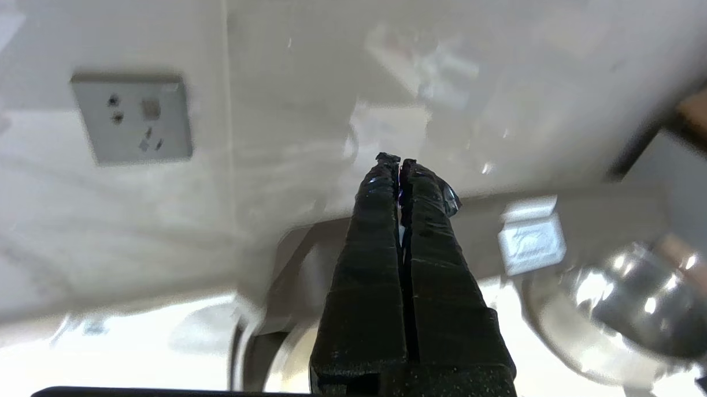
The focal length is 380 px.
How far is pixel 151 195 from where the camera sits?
42.9cm

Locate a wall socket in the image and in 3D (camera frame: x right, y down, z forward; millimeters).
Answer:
(130, 117), at (-215, -78, 366)

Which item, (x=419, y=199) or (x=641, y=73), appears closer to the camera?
(x=419, y=199)

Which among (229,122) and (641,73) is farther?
(641,73)

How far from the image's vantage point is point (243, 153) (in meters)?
0.435

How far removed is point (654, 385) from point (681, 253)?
0.723ft

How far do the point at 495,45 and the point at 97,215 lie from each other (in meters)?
0.502

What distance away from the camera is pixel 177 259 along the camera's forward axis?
1.656ft

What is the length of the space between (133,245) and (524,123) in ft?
1.836

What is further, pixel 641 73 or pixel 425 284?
pixel 641 73

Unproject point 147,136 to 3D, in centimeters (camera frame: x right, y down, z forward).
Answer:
(-20.8, -6.3, 38.4)

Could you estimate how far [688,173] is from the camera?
1.970 ft

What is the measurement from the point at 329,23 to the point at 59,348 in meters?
0.466

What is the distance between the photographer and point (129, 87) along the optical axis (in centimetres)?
34.9

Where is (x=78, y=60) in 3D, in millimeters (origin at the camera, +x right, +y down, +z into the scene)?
(-234, -118, 325)

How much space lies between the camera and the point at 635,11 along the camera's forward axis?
494 mm

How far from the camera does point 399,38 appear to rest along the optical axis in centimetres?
41.1

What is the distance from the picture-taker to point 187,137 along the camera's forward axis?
399 mm
